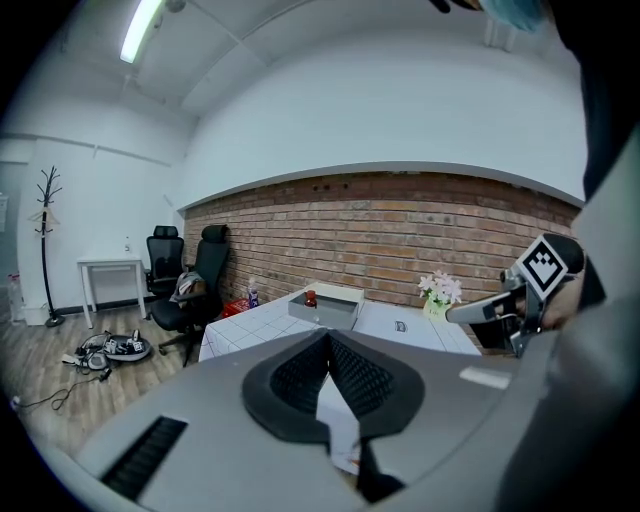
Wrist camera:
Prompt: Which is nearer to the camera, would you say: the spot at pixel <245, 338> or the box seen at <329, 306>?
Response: spot at pixel <245, 338>

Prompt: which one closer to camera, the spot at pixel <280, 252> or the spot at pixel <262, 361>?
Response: spot at pixel <262, 361>

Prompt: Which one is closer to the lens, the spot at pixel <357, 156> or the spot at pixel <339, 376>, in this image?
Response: spot at pixel <339, 376>

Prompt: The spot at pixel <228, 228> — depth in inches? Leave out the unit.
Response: 50.4

